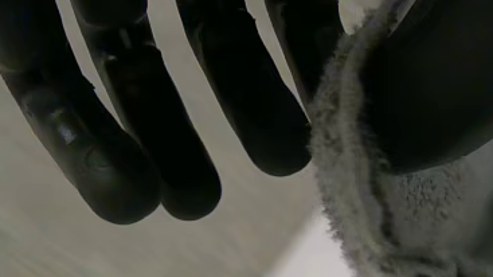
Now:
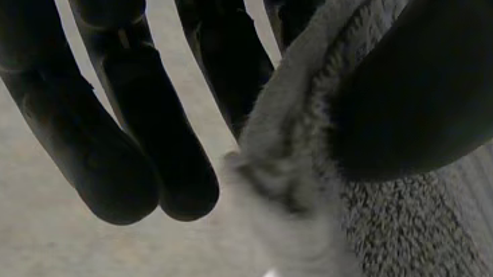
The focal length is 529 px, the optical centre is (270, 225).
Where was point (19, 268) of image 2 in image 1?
[60, 235]
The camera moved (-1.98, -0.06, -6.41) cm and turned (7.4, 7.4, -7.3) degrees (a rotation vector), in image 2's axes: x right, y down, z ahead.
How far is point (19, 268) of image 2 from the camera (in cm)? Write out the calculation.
Match in image 1: (60, 235)
Lens distortion: small
With the camera's turn undone = (60, 235) rotated by (-7.4, -7.4, 7.3) degrees = (-30, 273)
Parallax in x = -30 - 19 = -49 px
Pixels from centre = -30 - 270 = -300 px
Depth = (focal length · move right - pixels from centre · move ahead) / parallax = (529 · (-1.98) - (-300) · (-6.41)) / (-49) = (-1047.42 - 1923) / (-49) = -2970.42 / (-49) = 60.6 cm
